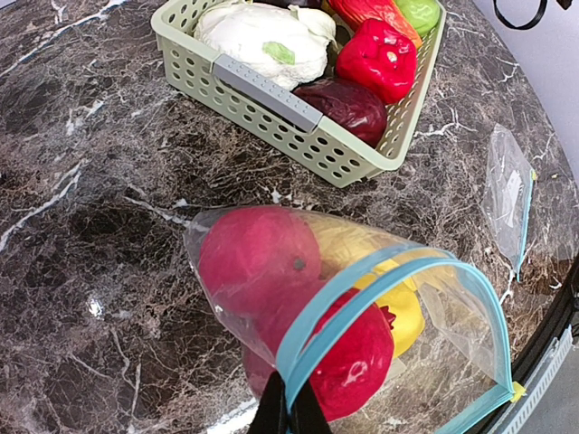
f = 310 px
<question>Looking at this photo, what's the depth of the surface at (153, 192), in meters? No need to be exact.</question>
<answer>Estimated at 0.23 meters.</answer>
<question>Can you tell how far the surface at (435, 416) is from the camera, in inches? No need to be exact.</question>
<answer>Its depth is about 10 inches.</answer>
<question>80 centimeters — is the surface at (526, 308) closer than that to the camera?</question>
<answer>yes</answer>
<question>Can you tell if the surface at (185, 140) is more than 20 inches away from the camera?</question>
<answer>no</answer>
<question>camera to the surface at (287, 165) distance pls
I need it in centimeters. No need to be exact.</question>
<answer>Roughly 27 centimeters.</answer>
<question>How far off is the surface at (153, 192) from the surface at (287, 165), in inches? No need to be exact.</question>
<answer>It's about 5 inches.</answer>
